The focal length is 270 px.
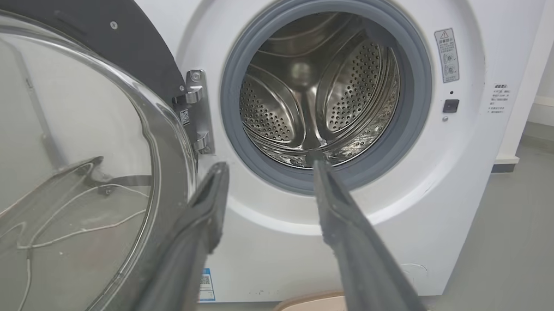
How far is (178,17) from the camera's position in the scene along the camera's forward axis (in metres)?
0.366

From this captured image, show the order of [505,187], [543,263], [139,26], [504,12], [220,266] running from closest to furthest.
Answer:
[139,26] < [504,12] < [220,266] < [543,263] < [505,187]

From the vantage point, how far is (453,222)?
1.712 ft

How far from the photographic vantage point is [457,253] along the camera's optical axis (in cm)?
56.1

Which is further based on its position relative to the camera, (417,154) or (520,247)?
(520,247)

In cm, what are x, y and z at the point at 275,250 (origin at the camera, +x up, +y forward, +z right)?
(-19.5, 55.0, -0.3)

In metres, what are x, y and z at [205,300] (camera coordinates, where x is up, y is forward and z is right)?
(-0.332, 0.610, -0.162)

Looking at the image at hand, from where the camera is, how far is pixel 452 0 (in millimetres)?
363

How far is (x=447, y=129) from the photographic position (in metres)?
0.455

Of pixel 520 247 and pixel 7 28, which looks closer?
pixel 7 28

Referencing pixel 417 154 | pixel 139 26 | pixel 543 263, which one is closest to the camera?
pixel 139 26

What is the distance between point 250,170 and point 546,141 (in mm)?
1687

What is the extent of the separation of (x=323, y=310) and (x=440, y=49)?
501mm

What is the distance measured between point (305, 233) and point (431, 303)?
0.379 meters

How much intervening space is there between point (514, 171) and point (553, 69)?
0.552 meters

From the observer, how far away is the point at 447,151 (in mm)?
471

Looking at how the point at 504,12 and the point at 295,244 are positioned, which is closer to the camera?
the point at 504,12

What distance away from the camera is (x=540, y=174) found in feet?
3.706

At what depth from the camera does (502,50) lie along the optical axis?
0.379 meters

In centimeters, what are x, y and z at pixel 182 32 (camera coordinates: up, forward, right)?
(17.4, 37.4, -13.3)

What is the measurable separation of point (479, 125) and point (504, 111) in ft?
0.141

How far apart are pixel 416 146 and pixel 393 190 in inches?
3.70

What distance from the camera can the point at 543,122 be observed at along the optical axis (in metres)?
1.344
